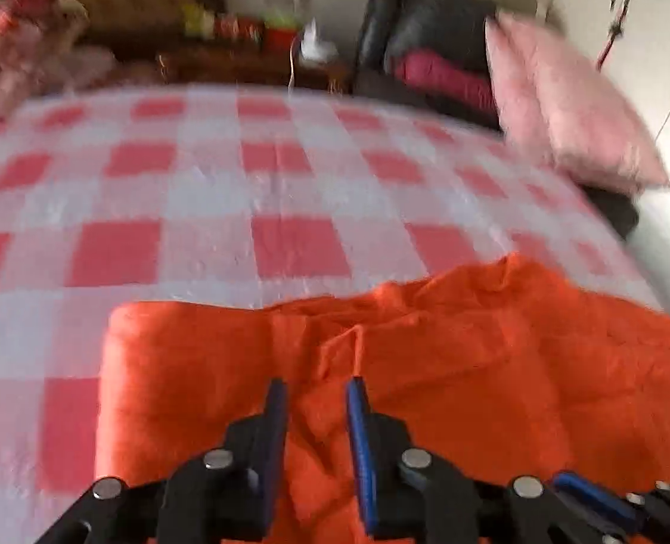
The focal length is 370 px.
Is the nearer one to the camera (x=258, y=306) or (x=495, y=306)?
(x=258, y=306)

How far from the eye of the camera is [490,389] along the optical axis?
0.167 meters

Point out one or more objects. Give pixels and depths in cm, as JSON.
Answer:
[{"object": "pants", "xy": [500, 361], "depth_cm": 17.8}]

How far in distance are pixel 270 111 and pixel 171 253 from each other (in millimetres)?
230

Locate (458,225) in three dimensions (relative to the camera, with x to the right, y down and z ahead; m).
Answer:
(0.099, -0.038, 0.285)

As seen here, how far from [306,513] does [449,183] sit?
12.09 inches

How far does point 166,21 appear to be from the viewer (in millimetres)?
968

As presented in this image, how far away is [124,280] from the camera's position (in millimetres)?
172

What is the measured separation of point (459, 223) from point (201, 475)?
27.0cm

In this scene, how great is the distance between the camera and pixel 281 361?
155 millimetres

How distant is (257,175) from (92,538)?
0.826 ft

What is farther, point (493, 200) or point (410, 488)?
point (493, 200)

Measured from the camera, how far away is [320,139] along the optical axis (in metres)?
0.331

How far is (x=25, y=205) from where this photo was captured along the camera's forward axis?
0.622 ft

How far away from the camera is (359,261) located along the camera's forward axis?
225 mm

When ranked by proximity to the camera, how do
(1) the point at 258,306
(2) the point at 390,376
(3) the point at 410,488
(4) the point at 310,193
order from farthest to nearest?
(4) the point at 310,193 → (1) the point at 258,306 → (2) the point at 390,376 → (3) the point at 410,488

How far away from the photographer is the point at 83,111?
0.297 metres

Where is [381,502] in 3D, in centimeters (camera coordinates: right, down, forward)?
(1.1, 4.9, 6.8)
